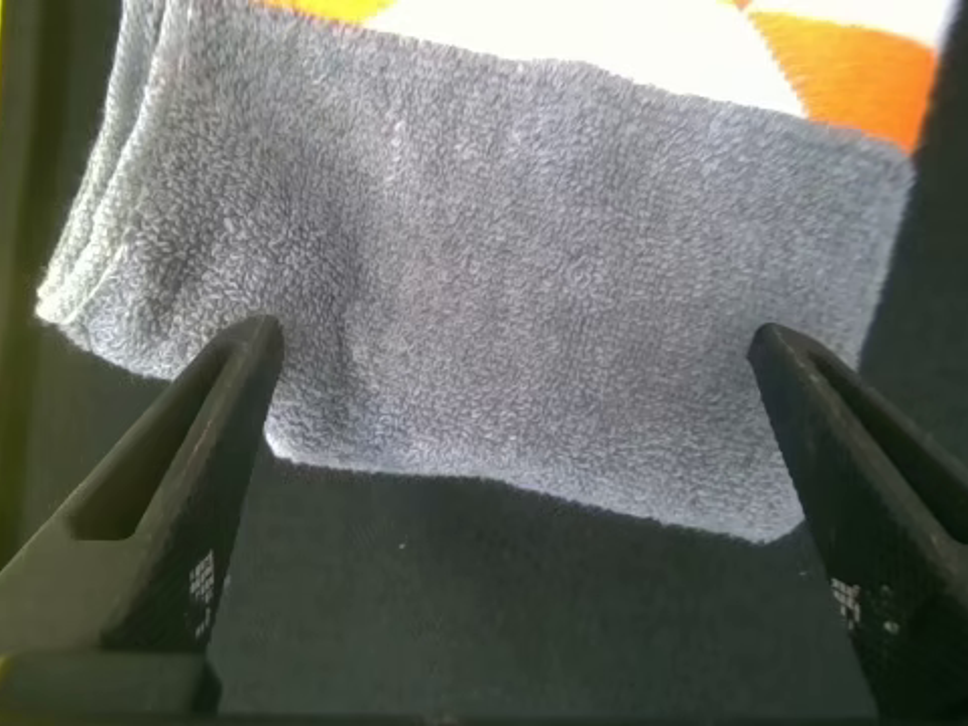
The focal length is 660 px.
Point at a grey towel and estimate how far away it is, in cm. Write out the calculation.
Location: (521, 234)
Edges: (81, 195), (860, 342)
Span in pixels = √((860 − 81)² + (342 − 195)²) = 793 px
Actual span ≈ 16.3 cm
Depth = focal length × actual span ÷ span in pixels = 660 × 16.3 ÷ 793 = 13.6 cm
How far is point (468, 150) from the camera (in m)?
0.14
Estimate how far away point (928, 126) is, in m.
0.17
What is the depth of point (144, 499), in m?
0.09
